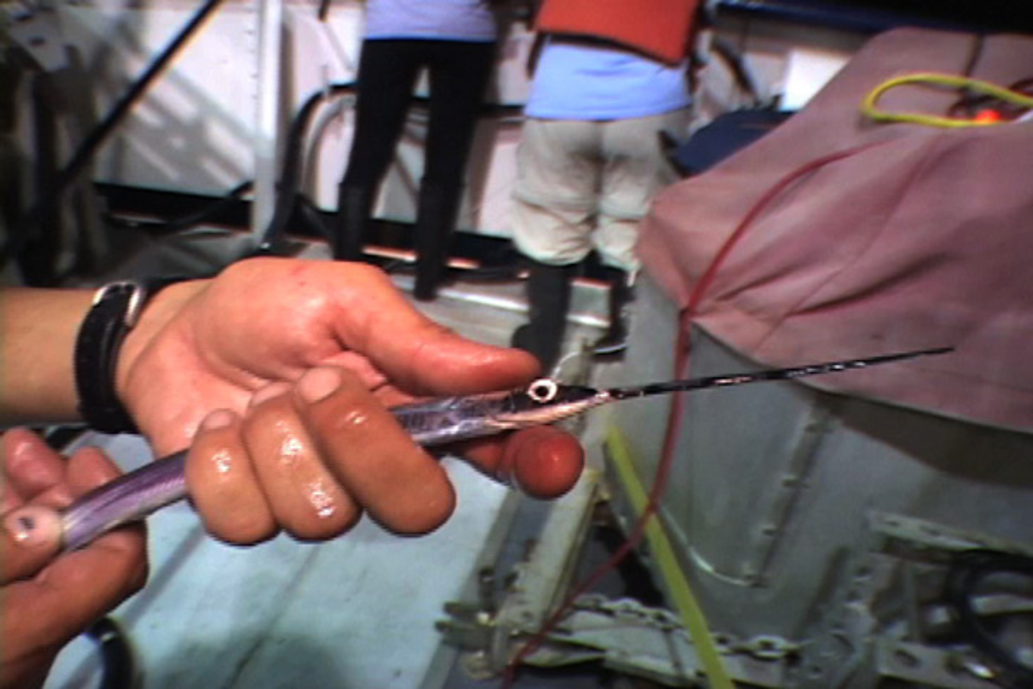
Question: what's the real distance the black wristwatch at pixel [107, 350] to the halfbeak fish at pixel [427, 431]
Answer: 152 mm

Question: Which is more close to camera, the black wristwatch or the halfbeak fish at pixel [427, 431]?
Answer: the halfbeak fish

